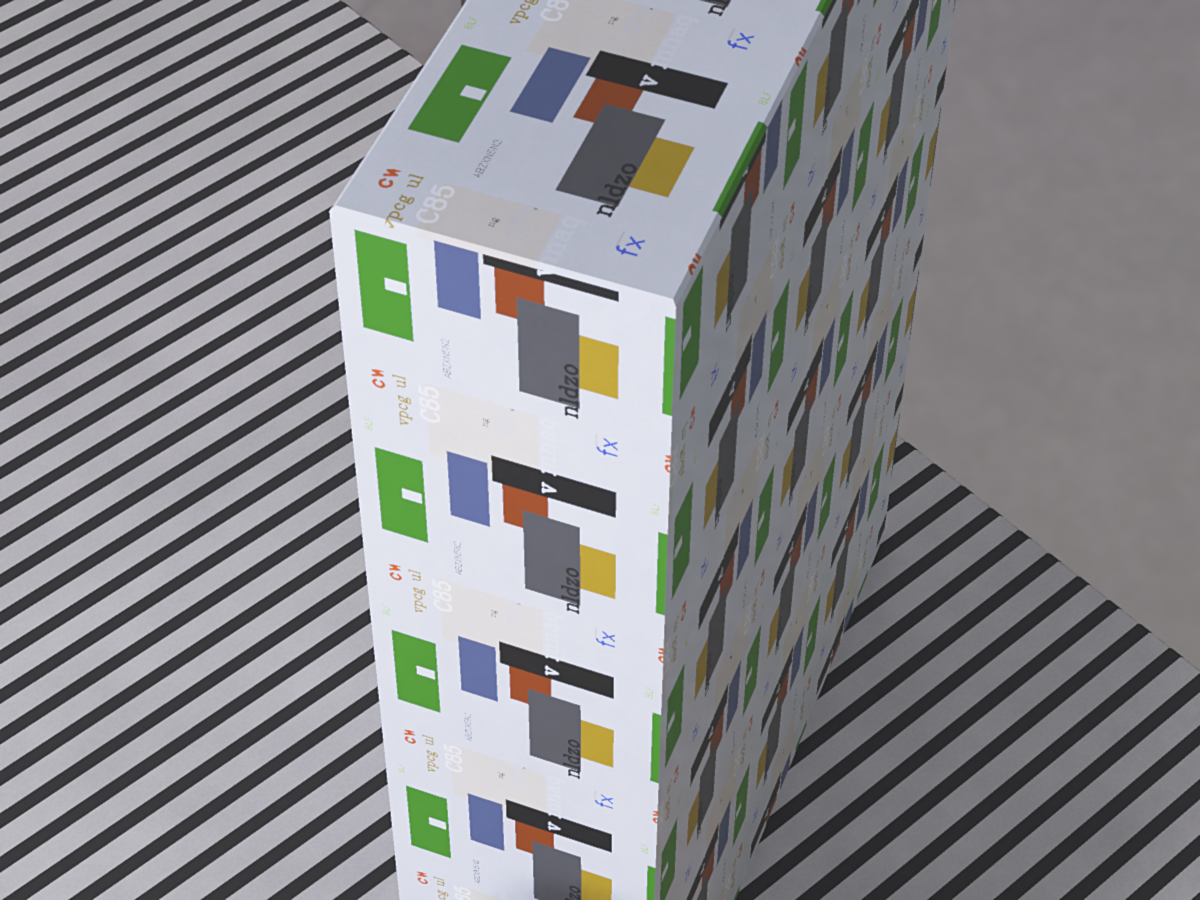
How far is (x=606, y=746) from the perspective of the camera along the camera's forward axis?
0.515 metres

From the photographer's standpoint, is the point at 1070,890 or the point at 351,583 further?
the point at 351,583

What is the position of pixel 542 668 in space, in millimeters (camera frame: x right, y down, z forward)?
(-11, 42, 503)

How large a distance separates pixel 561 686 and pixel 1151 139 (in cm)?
141.8

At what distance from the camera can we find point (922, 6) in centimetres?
55.7

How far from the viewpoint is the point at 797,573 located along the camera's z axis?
61.1 centimetres

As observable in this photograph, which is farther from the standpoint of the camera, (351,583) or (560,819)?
(351,583)

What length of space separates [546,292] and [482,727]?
130 millimetres

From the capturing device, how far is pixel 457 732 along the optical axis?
531 millimetres

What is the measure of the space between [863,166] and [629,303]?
13.8 cm

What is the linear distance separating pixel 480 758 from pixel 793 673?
0.136 m

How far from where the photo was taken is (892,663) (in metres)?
0.714

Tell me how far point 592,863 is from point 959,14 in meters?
1.464

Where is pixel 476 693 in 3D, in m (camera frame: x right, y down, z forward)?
(-0.024, 0.048, 0.518)

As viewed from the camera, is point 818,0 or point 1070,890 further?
point 1070,890

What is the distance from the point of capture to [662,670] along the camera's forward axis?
0.489 m

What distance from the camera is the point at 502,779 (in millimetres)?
538

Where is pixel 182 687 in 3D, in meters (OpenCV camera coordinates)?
(-0.112, 0.064, 0.708)

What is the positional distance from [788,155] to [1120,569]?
1.166 m

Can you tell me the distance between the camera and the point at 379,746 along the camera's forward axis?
2.281ft

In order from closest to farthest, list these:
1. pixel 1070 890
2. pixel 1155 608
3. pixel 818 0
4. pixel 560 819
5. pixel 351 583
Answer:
pixel 818 0, pixel 560 819, pixel 1070 890, pixel 351 583, pixel 1155 608

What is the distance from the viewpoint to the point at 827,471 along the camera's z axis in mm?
611

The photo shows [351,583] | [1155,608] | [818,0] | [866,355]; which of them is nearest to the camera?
[818,0]
